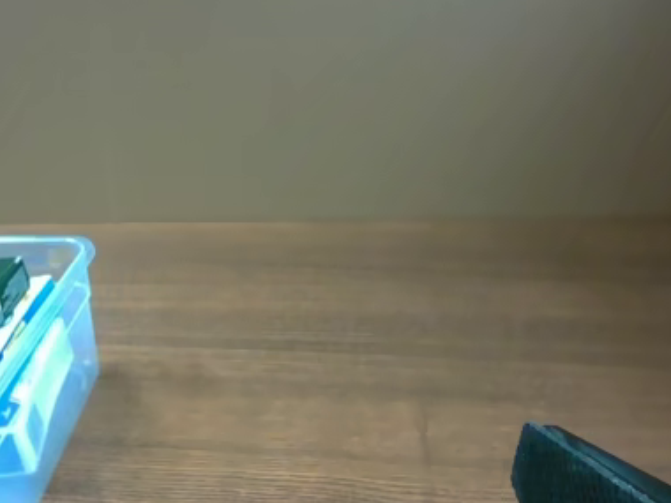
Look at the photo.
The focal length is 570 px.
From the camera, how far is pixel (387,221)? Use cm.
Its depth is about 63.3 cm.
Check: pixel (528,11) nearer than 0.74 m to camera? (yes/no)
Yes
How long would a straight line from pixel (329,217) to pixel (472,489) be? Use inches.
They're about 14.0 in apart.
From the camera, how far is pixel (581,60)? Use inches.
Looks like 22.2 in.
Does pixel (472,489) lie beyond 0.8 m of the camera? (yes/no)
No
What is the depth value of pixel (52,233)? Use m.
It's 0.596 m away.
